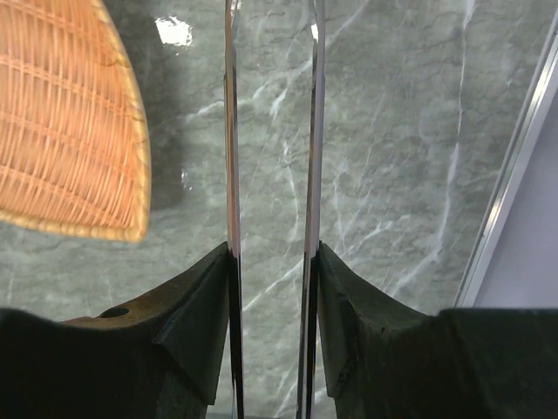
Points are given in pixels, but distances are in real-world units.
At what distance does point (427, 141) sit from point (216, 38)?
0.559 ft

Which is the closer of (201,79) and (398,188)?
(201,79)

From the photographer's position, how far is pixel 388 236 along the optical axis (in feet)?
0.95

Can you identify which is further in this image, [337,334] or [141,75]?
[141,75]

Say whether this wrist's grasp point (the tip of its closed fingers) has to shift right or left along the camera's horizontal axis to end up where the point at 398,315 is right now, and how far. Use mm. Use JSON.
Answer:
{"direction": "right", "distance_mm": 29}

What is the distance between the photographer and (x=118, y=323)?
0.06 metres

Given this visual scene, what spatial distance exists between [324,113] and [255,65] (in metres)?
0.06

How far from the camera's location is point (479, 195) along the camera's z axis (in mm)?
275

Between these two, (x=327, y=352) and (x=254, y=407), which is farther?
(x=254, y=407)

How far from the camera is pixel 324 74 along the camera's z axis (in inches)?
9.61

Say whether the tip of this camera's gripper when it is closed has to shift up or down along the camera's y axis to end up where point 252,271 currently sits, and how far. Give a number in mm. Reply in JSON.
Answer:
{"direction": "down", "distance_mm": 38}

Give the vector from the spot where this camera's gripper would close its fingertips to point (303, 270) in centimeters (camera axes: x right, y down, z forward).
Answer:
(2.1, 3.6, 15.1)

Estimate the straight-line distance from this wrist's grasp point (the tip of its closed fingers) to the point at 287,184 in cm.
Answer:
12.8

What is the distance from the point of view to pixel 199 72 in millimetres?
242

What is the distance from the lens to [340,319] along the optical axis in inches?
3.03

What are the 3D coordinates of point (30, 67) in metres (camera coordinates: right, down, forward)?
(-0.175, -0.096, 0.233)

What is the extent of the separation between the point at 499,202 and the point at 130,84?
0.29 m

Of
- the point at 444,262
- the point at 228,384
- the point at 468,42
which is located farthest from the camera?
the point at 228,384

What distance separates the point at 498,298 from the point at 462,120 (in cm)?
17.2

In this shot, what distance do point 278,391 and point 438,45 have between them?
0.34 m

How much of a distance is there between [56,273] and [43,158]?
0.358 feet

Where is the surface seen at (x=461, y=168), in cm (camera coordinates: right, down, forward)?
(13.8, -3.0, 26.7)

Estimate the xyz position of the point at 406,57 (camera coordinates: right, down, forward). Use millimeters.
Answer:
(85, -105, 238)

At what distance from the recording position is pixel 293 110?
0.25 meters

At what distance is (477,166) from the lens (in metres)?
0.27

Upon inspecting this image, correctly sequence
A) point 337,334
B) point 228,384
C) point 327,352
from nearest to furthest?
point 337,334 < point 327,352 < point 228,384

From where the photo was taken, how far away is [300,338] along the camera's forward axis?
301 millimetres
